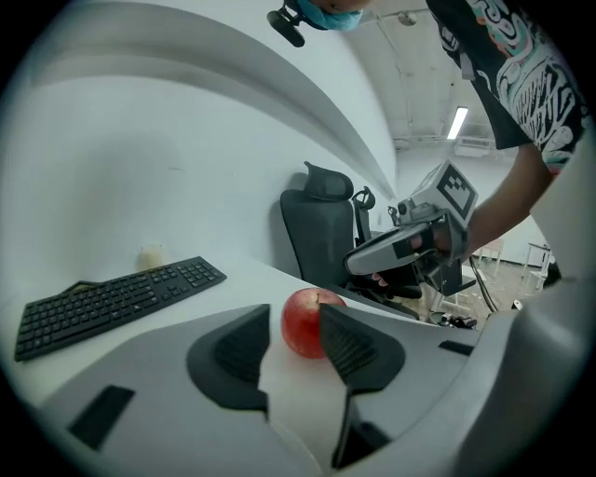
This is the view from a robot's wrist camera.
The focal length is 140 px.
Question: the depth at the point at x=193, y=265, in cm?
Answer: 30.0 centimetres

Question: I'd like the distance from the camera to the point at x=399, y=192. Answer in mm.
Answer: 3408 millimetres

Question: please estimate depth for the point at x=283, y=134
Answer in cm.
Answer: 55.8 centimetres

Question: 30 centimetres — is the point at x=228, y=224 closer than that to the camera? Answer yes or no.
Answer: No

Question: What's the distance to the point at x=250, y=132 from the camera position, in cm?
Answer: 44.2 centimetres

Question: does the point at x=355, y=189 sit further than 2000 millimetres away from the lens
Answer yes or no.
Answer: No

